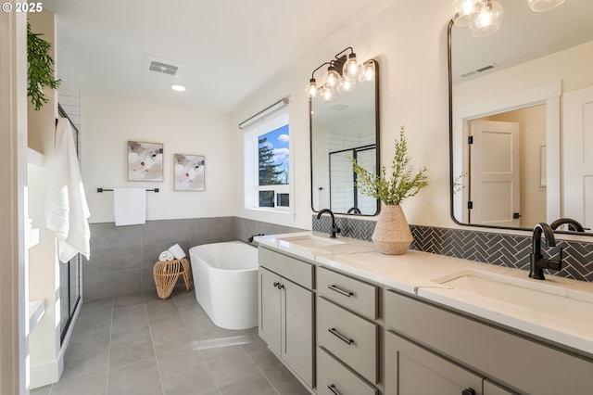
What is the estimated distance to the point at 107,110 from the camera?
343cm

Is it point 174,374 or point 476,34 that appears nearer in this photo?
point 476,34

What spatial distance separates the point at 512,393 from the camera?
780mm

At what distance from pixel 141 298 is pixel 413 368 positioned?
3.40 metres

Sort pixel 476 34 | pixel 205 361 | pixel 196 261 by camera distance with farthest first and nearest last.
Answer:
pixel 196 261 → pixel 205 361 → pixel 476 34

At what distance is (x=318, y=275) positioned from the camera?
1568mm

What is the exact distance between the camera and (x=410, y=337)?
106cm

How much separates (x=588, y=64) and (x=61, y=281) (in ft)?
11.4

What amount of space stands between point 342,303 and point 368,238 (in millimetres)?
721

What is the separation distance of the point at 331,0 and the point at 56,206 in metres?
2.24

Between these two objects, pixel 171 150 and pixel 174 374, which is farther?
pixel 171 150

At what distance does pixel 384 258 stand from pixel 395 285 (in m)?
0.39

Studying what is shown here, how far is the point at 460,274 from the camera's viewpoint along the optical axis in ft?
4.08

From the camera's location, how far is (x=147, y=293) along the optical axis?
359 cm

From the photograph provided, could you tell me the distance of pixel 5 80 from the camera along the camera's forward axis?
26.9 inches

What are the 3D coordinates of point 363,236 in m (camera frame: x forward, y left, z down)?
(2.04, -0.49, 0.29)

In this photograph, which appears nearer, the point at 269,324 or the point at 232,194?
the point at 269,324

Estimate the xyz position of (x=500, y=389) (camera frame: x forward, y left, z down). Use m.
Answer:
(0.80, -0.58, 0.55)

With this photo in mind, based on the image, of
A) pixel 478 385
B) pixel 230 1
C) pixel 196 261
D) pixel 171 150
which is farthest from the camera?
pixel 171 150

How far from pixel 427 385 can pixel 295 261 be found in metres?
0.94

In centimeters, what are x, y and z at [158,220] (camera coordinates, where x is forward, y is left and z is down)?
(376, 184, 30)

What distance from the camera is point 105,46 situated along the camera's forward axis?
2336 mm

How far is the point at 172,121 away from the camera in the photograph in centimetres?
384
